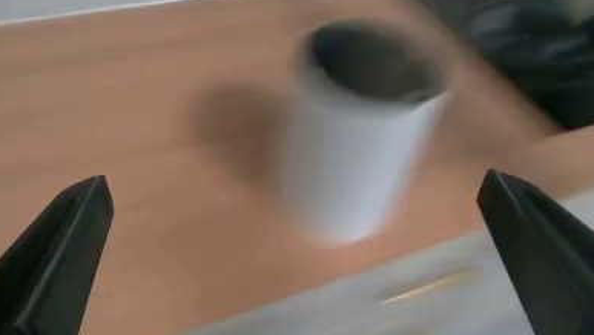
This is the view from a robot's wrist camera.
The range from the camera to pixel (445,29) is 95.2 cm.
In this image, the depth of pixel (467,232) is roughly 63.2 cm.
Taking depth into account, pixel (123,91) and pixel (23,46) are 18.4 cm apart.
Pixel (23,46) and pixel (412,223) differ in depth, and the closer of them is pixel (412,223).
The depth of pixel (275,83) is 76.8 cm.
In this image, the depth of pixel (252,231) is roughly 57.5 cm.
